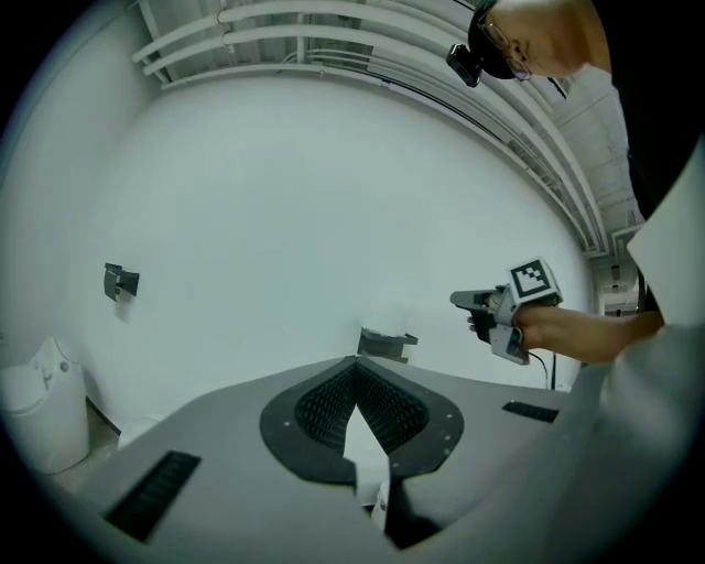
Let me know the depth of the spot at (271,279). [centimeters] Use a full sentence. The camera is separated from the spot at (271,279) by 51.5 centimetres.
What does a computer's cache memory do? It keeps frequently used data close to the processor so it can be fetched faster.
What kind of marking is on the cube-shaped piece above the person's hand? It has a black-and-white square pattern, like a fiducial marker.
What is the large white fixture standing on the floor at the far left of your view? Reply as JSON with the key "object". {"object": "toilet"}
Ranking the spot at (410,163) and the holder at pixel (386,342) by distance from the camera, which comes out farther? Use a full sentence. Between the spot at (410,163) and the holder at pixel (386,342), the greater distance from the camera belongs to the spot at (410,163).
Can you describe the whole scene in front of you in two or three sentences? I'm looking through a wide fisheye lens at a plain pale wall with pipes running along the ceiling above it. A person in glasses and a dark top leans in from the right, while a white bathroom fixture stands on the left and small dark fittings are mounted on the wall. My own grey gripper, with its dark textured fingers, fills the bottom of the view.
